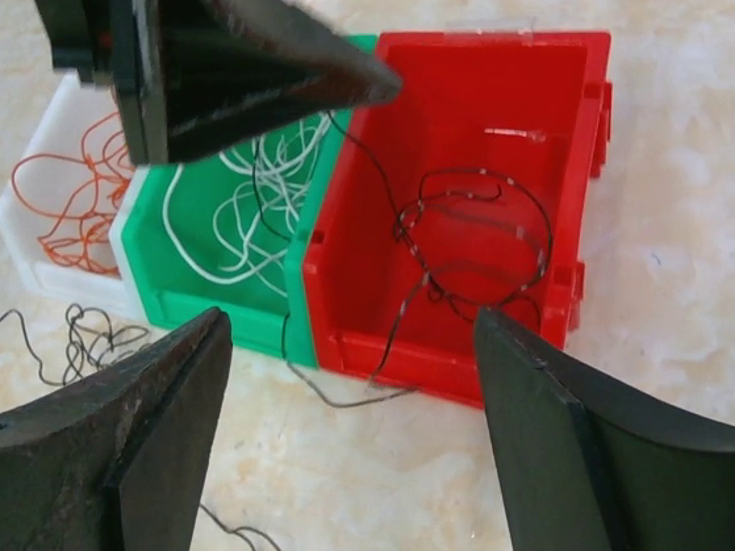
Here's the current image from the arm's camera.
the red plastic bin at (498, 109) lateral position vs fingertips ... 8.0 cm right
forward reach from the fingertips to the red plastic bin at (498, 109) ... 19.1 cm
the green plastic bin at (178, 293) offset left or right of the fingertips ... 10.9 cm left
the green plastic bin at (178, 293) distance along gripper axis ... 11.2 cm
